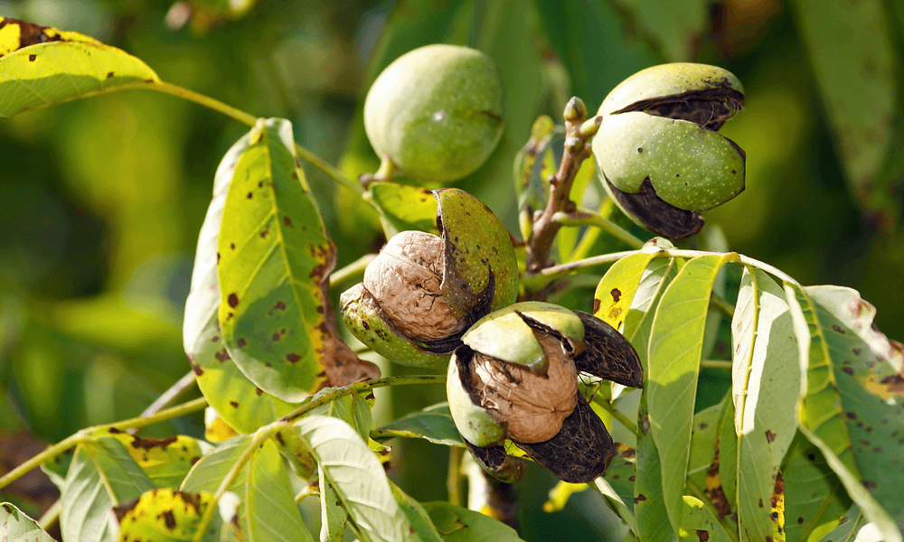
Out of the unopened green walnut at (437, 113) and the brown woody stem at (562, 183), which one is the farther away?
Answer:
the unopened green walnut
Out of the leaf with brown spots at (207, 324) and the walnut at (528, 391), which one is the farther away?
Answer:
the leaf with brown spots
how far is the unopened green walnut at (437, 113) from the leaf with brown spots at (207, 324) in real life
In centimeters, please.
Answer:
about 12.3 centimeters
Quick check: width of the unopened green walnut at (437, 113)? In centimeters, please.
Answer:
about 5.3 centimeters
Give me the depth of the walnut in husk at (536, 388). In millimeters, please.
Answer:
about 288 millimeters
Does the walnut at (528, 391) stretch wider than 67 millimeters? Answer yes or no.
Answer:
no
